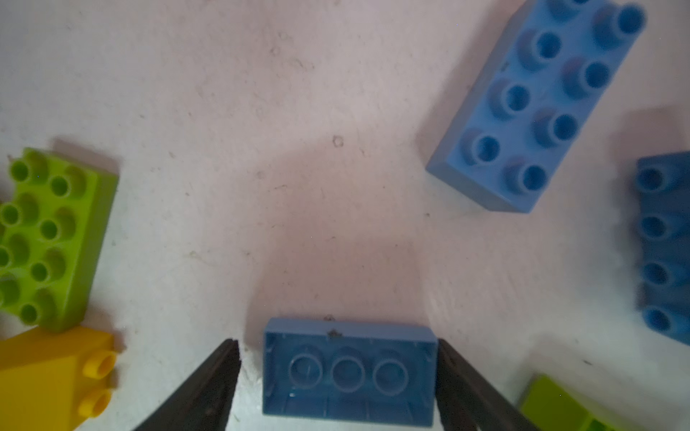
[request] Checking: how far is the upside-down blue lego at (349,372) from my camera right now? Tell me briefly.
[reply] About 9.3 cm.
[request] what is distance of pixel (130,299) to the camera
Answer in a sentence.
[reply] It's roughly 10.5 cm from the lens.
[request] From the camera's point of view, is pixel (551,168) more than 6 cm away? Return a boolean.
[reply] True
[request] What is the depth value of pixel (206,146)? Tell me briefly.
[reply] 10.0 cm or so.
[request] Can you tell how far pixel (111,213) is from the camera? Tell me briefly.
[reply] Approximately 10.3 cm.
